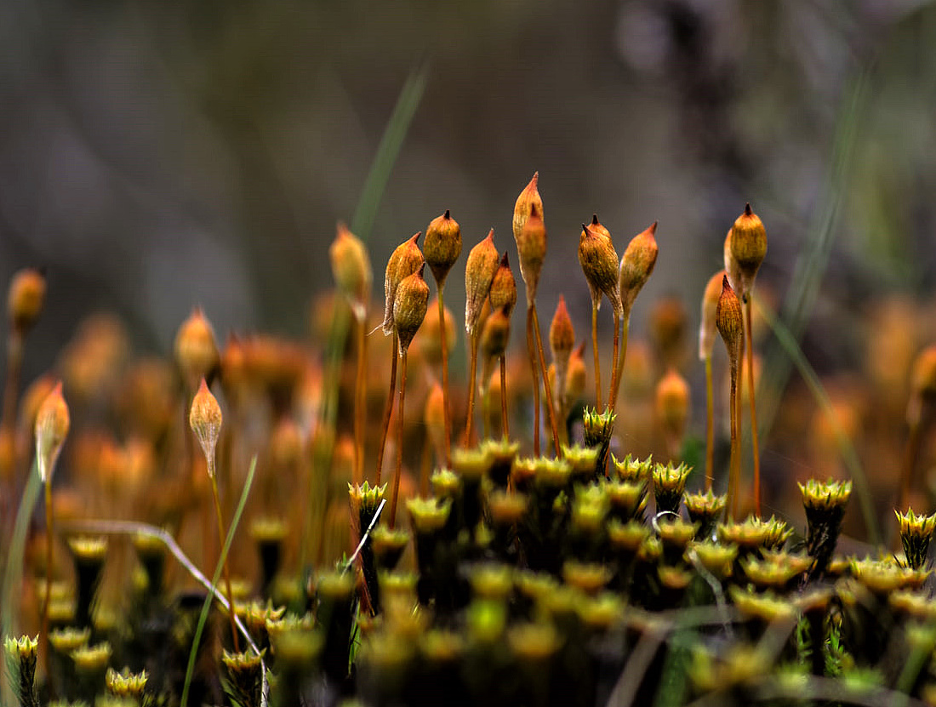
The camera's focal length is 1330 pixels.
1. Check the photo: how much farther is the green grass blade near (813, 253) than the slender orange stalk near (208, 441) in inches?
1.0 inches
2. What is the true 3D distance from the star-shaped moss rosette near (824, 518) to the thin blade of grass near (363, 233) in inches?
1.8 inches
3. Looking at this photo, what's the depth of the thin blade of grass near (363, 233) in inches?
4.6 inches
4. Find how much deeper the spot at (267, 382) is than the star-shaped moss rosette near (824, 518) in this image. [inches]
2.1 inches
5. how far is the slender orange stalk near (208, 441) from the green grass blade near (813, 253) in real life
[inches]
2.4 inches
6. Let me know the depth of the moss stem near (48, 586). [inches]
4.2 inches
